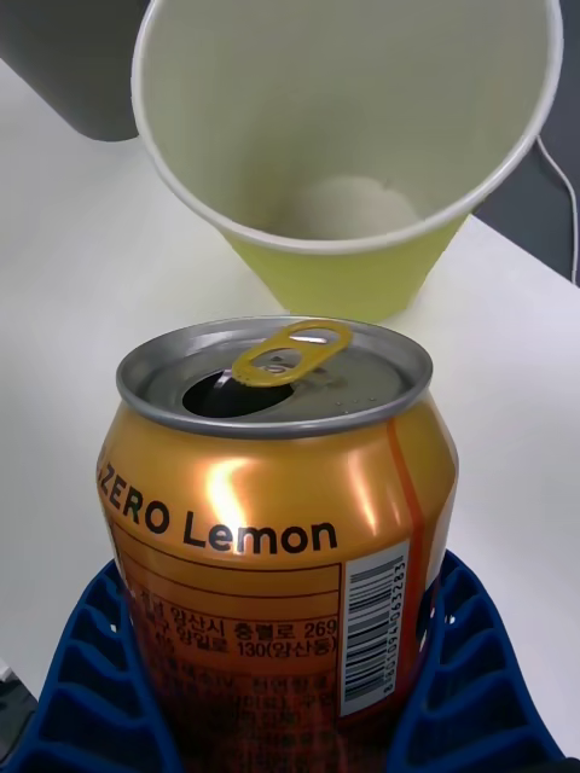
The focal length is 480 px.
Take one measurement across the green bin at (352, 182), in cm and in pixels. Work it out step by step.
Physical span ≈ 17.3 cm
Edges: (154, 160), (520, 160)
Apparent span = 520 - 154 = 366 px
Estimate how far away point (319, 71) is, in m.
0.339
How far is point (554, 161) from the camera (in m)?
1.070
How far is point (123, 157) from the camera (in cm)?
51.7
